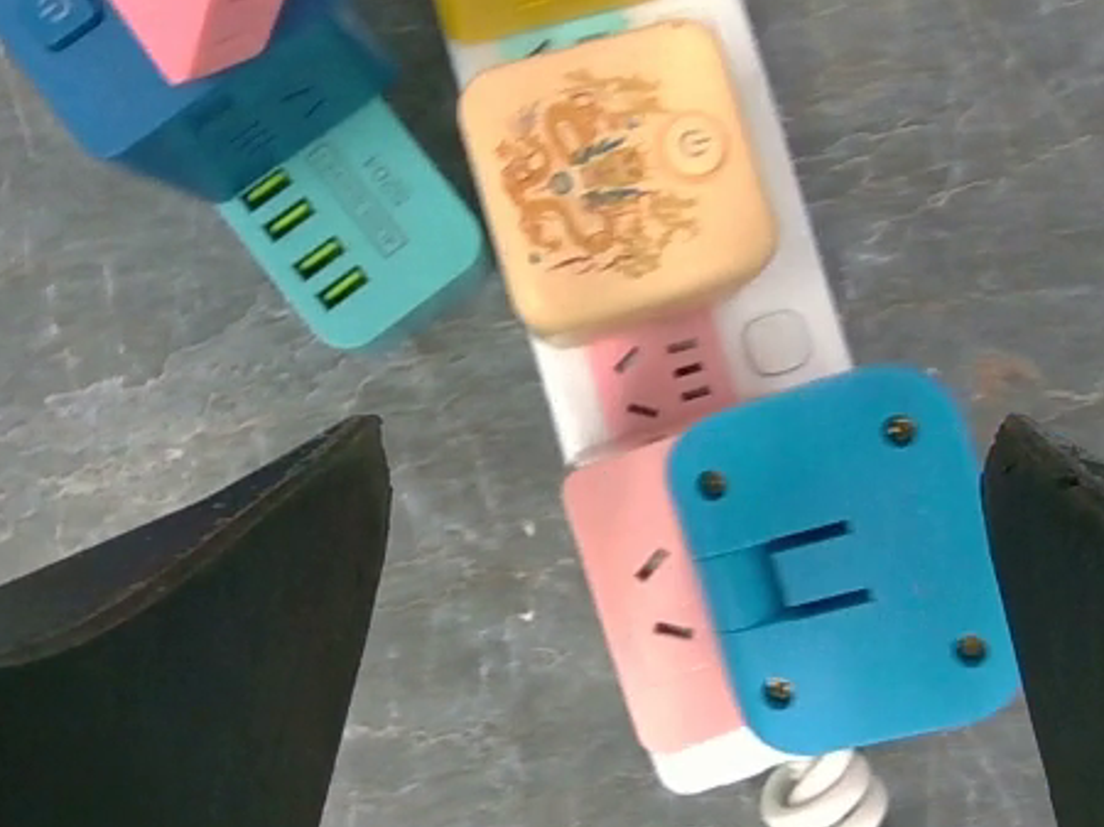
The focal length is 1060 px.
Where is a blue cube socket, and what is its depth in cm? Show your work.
Location: (828, 504)
Edges: (799, 388), (898, 738)
Size in pixels = sqrt((898 - 799)**2 + (738 - 388)**2) = 364 px
True size ~ 6.4 cm
Distance = focal length * true size / size in pixels = 1060 * 6.4 / 364 = 18.6 cm
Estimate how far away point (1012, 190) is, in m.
0.32
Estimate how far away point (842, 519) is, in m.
0.19
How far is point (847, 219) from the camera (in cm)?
31.3
